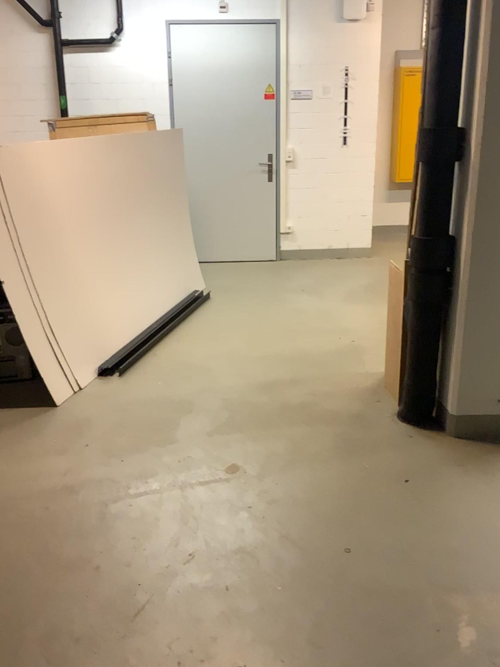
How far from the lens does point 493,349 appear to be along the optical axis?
10.6ft

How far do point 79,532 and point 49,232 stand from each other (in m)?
2.08

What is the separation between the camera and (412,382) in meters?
3.45

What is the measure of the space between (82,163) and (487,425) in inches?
118

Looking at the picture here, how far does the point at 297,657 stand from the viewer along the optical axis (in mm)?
2007

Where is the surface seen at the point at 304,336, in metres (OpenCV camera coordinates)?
(0.38, 0.03, 4.87)

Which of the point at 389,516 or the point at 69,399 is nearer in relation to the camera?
the point at 389,516

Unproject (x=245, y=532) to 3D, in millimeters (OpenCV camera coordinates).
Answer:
(-16, 754, 2622)

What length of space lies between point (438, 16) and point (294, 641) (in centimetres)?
243

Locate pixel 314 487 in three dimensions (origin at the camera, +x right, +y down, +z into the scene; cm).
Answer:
(27, 65, 293)

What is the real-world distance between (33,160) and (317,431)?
226 cm

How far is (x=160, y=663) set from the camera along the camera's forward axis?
200 cm

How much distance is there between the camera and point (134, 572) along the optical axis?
95.0 inches

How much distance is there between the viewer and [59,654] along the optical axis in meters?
2.05

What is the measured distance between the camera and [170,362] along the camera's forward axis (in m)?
4.43

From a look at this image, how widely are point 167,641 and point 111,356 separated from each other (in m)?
2.57

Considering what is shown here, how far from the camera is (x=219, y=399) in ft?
12.6

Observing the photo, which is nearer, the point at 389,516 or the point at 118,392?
the point at 389,516

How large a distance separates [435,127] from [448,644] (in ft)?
6.61

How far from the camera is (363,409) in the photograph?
12.2 ft
